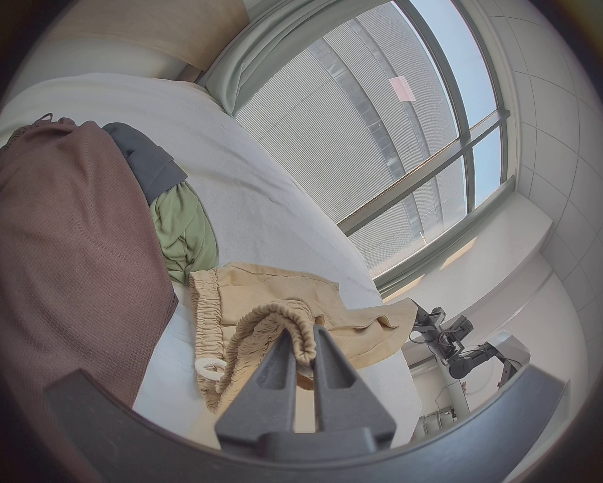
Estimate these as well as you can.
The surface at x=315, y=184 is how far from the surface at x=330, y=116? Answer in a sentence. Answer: As the crow flies, the surface at x=330, y=116 to the surface at x=315, y=184 is 521 mm.
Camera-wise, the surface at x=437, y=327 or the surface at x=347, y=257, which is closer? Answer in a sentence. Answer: Between the surface at x=437, y=327 and the surface at x=347, y=257, the one that comes first in depth is the surface at x=437, y=327.
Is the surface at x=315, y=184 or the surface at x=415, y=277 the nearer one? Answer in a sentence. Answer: Between the surface at x=315, y=184 and the surface at x=415, y=277, the one more in the foreground is the surface at x=315, y=184.
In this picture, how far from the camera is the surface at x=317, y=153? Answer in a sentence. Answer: The distance between the lens and the surface at x=317, y=153 is 1104 mm.
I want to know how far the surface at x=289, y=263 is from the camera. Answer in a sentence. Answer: The range from the camera to the surface at x=289, y=263 is 397 mm.
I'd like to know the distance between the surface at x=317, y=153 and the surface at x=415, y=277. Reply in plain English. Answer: Straight-line distance, the surface at x=317, y=153 to the surface at x=415, y=277: 1869 mm.
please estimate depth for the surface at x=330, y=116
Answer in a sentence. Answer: Measured from the camera, the surface at x=330, y=116 is 939 mm away.
